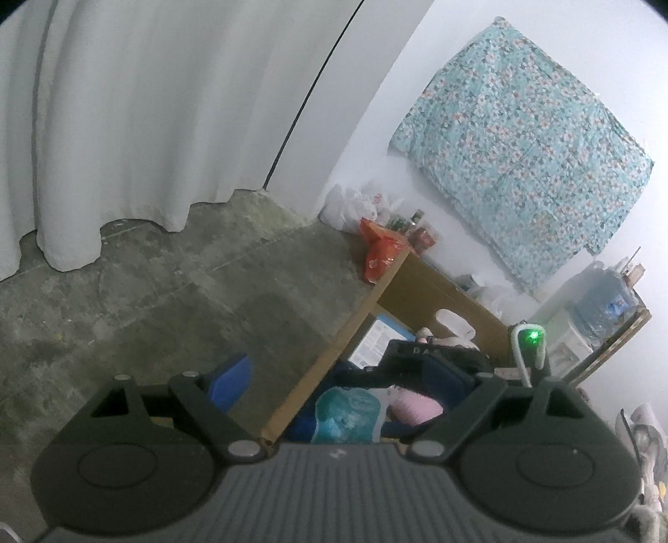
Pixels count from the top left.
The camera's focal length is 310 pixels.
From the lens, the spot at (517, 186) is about 149 cm away.
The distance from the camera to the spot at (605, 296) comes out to 128 cm.
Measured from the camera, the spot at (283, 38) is 83 cm away.
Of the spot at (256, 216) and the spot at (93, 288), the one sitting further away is the spot at (256, 216).
